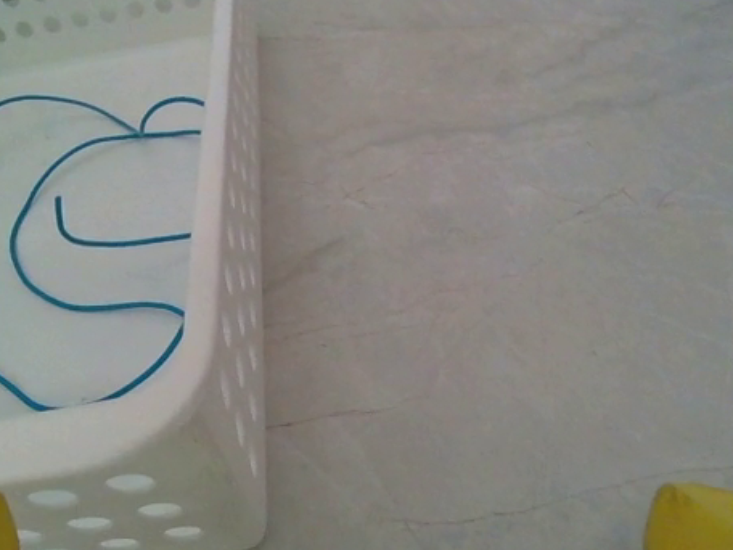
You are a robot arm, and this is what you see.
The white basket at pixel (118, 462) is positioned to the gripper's left.
